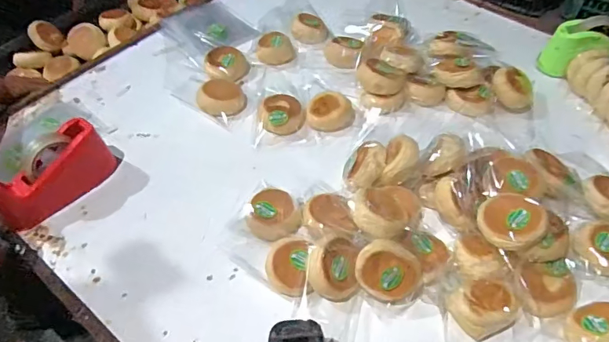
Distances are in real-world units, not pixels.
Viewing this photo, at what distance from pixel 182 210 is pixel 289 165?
20.9 centimetres

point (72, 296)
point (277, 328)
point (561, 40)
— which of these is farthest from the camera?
point (561, 40)

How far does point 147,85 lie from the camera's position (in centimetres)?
96.9

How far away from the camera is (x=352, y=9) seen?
110.0 centimetres

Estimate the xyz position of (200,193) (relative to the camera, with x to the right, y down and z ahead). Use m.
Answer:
(-0.190, 0.041, 0.814)

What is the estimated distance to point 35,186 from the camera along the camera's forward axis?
0.763 metres

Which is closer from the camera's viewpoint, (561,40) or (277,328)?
(277,328)

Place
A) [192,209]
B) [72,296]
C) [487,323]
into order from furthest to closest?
[192,209]
[72,296]
[487,323]

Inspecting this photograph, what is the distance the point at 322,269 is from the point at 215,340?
18.9cm

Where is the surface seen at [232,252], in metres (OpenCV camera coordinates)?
(-0.118, 0.134, 0.730)

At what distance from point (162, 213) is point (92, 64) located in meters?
0.486

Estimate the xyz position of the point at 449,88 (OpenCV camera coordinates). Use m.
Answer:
(0.298, -0.170, 0.921)

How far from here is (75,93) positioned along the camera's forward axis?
0.976 m

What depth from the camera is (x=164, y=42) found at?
3.484 ft

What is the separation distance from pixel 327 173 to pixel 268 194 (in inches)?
4.77

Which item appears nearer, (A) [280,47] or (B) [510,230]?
(B) [510,230]

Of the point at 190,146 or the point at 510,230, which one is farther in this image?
the point at 190,146

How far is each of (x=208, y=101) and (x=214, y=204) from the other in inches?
10.01

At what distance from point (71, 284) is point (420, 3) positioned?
0.990 metres

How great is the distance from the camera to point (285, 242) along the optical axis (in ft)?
2.286

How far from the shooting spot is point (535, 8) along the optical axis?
1555mm

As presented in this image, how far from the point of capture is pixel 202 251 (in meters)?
0.738

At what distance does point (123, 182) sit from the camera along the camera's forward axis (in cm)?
83.6
